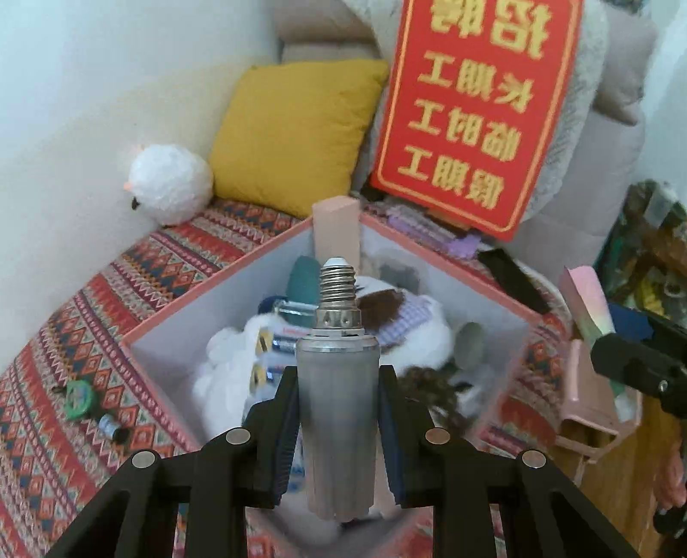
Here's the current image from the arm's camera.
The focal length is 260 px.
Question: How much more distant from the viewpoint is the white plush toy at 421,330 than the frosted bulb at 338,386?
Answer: That's about 6.2 in.

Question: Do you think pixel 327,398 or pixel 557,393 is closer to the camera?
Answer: Pixel 327,398 is nearer.

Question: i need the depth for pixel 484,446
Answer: Its depth is about 9.9 in.

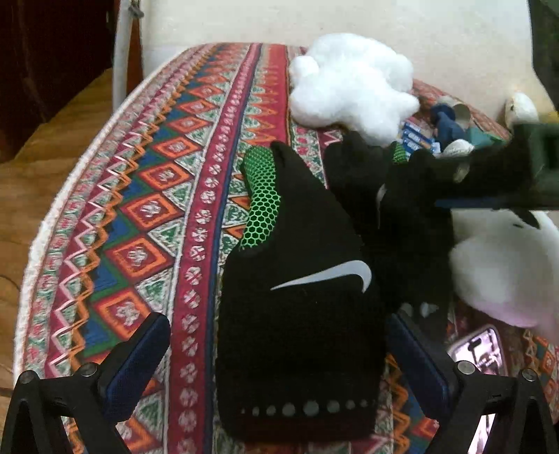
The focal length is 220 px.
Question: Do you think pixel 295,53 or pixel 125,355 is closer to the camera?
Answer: Pixel 125,355 is nearer.

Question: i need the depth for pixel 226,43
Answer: Its depth is about 14.2 in.

